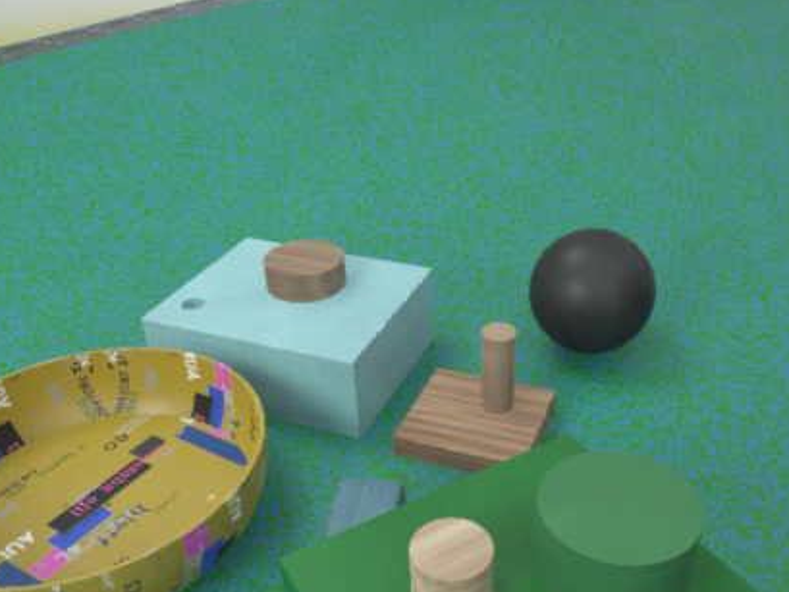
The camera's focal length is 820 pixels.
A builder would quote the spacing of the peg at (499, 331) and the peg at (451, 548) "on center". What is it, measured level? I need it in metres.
0.15 m
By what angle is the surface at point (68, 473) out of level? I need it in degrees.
0 degrees
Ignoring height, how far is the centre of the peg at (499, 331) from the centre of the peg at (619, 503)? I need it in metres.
0.14 m
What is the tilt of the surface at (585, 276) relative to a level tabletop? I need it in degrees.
49 degrees
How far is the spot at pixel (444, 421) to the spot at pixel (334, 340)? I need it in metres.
0.06 m
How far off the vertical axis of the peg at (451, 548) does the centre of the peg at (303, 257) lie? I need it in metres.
0.22 m
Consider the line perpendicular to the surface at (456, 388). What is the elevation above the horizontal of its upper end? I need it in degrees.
90 degrees
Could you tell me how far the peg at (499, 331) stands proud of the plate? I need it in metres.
0.04 m
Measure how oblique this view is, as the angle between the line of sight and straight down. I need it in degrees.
61 degrees
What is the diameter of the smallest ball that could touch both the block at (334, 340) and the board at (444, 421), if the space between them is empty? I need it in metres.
0.02 m
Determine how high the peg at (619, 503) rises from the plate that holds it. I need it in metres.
0.03 m
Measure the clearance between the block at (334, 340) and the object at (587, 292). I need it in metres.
0.05 m
